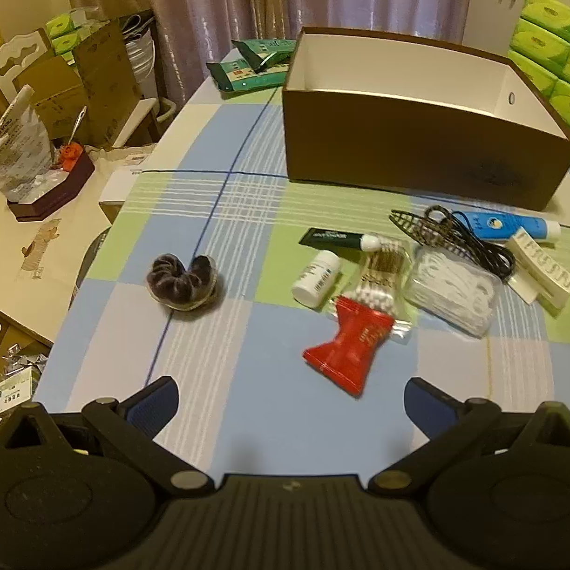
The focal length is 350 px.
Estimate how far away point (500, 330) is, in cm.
28.7
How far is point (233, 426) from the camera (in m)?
0.254
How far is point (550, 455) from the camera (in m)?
0.055
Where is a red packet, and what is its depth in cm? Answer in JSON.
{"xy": [345, 358], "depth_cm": 25.6}
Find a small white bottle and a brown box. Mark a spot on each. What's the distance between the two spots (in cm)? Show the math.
Small white bottle: at (317, 278), depth ≈ 29.2 cm
Brown box: at (379, 110), depth ≈ 29.3 cm
Difference across the image ≈ 17.6 cm
Depth difference = 29.3 − 29.2 = 0.1 cm
Distance = √(difference across the image² + depth difference²) = √(17.6² + 0.1²) = 17.6 cm
